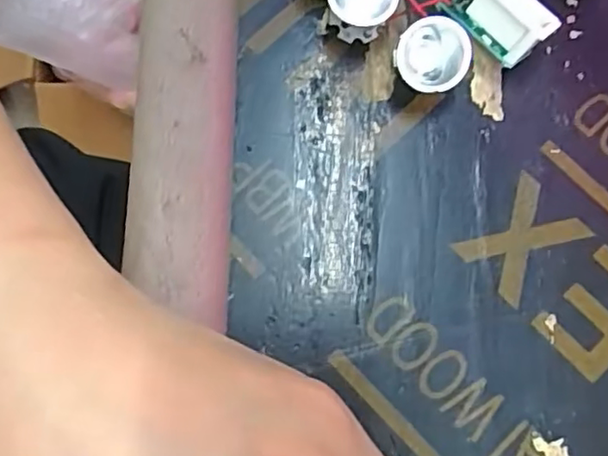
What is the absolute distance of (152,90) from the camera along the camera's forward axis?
0.653 ft

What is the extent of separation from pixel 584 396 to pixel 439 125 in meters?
0.096

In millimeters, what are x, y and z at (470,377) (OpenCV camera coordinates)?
(51, 46, 194)

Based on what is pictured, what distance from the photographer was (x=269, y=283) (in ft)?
0.651

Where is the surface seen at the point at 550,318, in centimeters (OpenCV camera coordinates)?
(7.7, 2.8, 19.7)

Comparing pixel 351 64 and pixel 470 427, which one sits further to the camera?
pixel 351 64

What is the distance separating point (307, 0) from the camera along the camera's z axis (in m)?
0.215

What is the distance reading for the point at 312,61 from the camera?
21.2cm

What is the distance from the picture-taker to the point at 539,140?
208 mm

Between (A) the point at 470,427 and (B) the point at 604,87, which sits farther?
(B) the point at 604,87

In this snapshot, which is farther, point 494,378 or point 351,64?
point 351,64

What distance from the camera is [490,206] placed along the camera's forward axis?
8.03 inches

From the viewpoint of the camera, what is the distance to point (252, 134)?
0.679ft

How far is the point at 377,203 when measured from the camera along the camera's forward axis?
0.668 ft

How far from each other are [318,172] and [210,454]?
0.103 meters

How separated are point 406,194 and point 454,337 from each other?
4.8cm

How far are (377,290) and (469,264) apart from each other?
0.031 meters

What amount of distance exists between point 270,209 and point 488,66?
90 mm

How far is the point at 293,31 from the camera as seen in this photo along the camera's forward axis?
21.5cm

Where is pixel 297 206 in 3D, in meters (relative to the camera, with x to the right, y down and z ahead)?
(-0.002, -0.007, 0.203)

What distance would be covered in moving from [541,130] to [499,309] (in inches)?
2.43
